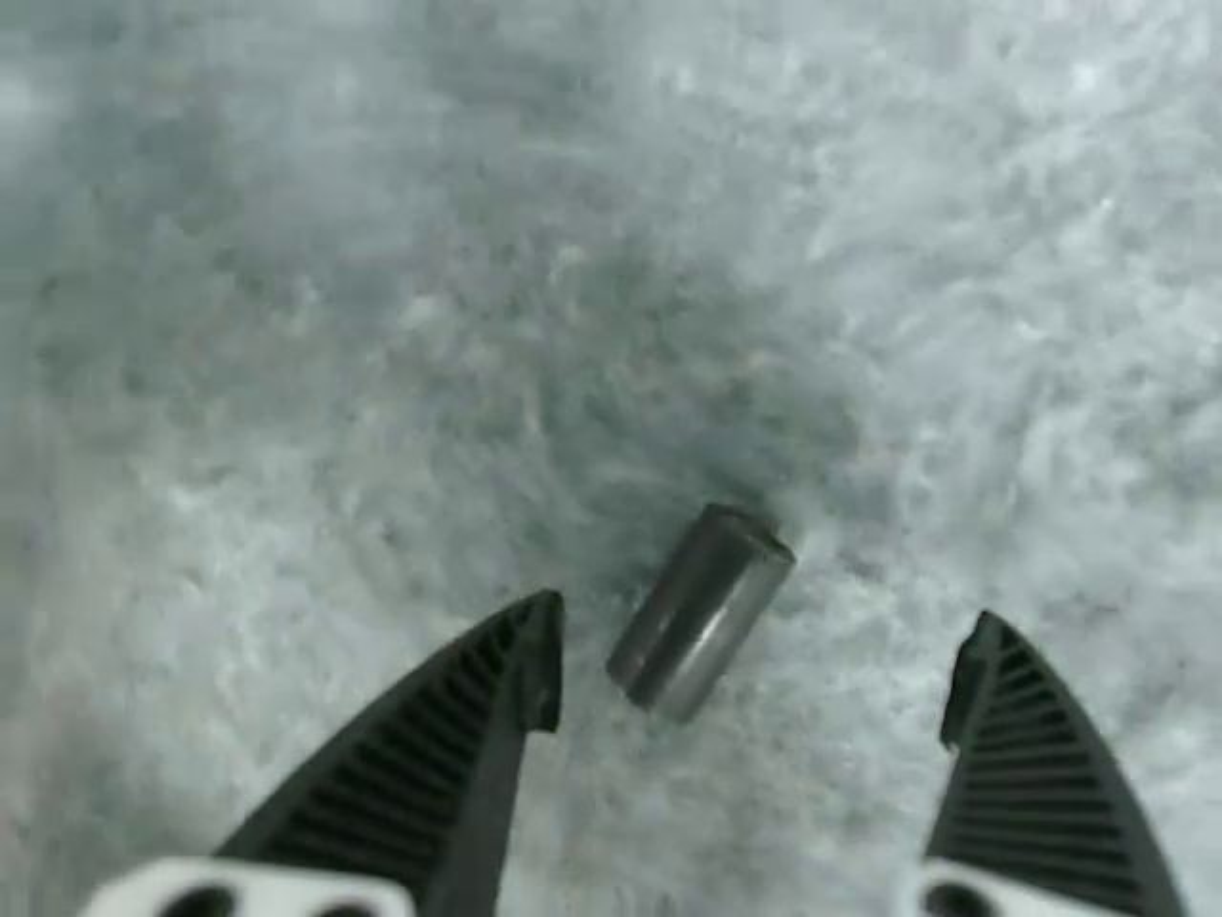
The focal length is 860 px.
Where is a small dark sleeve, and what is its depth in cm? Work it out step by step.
Location: (699, 608)
Endpoints: (637, 706), (757, 522)
Apparent size = √((757 − 637)² + (706 − 522)²) = 220 px
Physical size ≈ 3.7 cm
Depth = focal length × physical size / apparent size = 860 × 3.7 / 220 = 14.5 cm
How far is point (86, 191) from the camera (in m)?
0.188
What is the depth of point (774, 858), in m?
0.156
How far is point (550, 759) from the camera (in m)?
0.166
